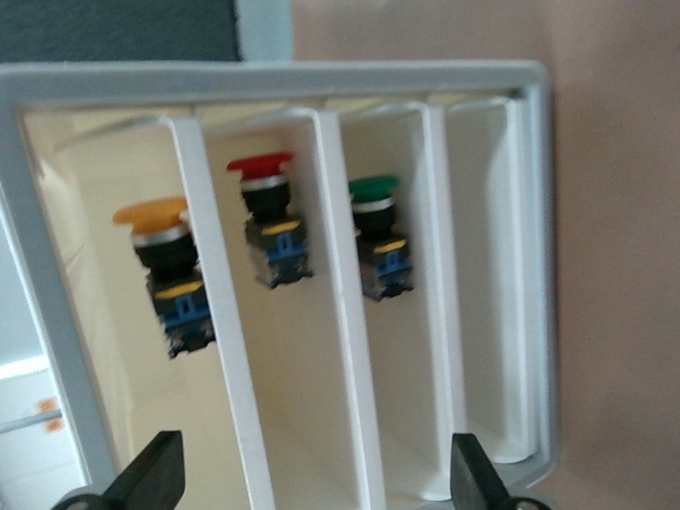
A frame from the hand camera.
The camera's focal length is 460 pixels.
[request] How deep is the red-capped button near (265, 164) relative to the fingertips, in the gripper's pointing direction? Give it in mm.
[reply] 104 millimetres
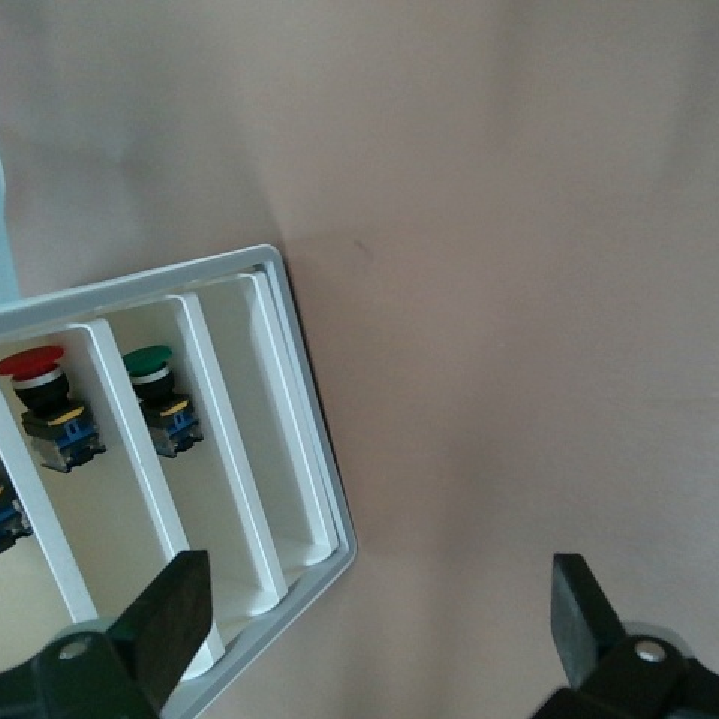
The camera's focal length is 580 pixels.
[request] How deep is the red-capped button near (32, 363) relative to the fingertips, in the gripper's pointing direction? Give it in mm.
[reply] 193 millimetres
